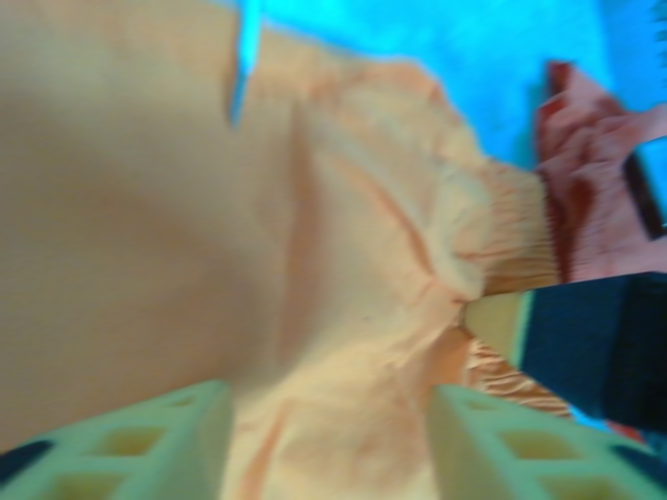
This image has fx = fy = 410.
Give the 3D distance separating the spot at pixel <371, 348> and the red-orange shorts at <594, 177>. 236 mm
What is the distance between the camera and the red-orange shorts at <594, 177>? 297 mm
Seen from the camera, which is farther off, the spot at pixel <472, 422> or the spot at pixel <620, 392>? the spot at pixel <620, 392>
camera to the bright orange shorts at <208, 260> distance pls 165 mm
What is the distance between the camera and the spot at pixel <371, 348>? 174 mm
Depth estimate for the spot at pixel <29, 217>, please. 132 mm
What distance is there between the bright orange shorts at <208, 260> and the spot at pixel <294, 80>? 101 mm
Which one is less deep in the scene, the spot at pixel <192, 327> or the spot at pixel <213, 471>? the spot at pixel <213, 471>
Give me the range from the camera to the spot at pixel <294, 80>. 202 mm
